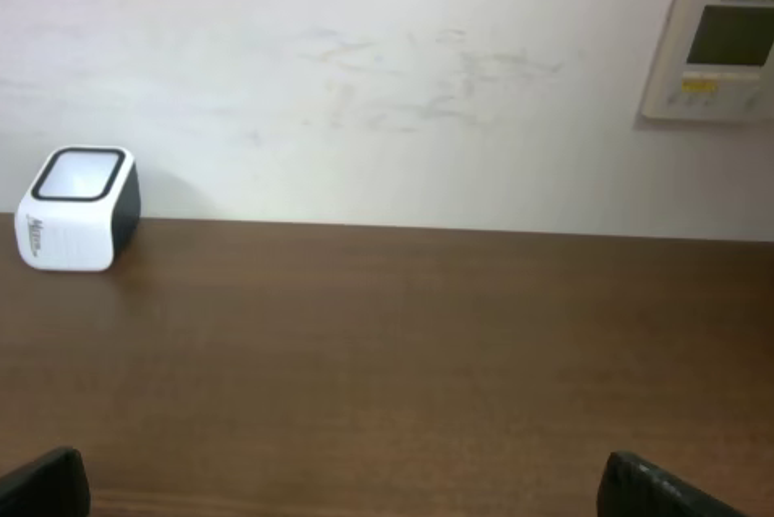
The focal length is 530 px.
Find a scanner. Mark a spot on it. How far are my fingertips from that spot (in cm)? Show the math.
Where the fingertips would meet: pixel (338, 478), depth ≈ 9.5 cm
Scanner: pixel (80, 206), depth ≈ 48.8 cm
Ahead = object depth - fingertip depth = 48.8 - 9.5 = 39.3 cm
Right of the fingertips ≈ -24.2 cm
Down from the fingertips ≈ -10.8 cm
Distance = √(ahead² + right² + down²) = √(39.3² + (-24.2)² + (-10.8)²) = 47.4 cm
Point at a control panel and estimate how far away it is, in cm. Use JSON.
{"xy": [740, 54], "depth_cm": 54.4}
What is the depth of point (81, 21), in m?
0.529
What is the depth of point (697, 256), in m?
0.601
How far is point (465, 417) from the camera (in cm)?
35.5
